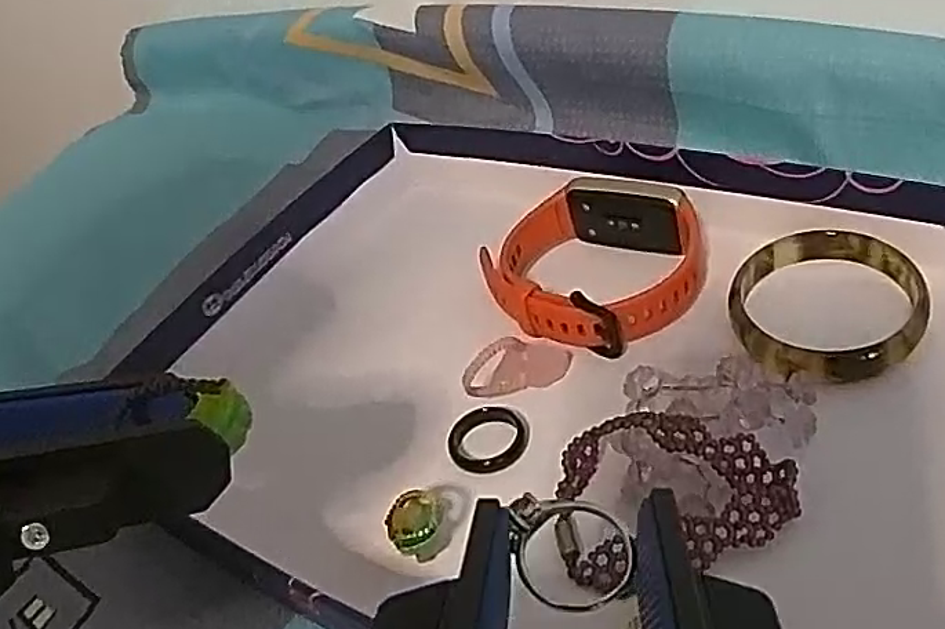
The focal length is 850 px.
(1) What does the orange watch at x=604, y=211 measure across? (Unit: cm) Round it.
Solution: 7 centimeters
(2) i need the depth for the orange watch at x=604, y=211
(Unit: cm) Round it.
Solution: 29 centimeters
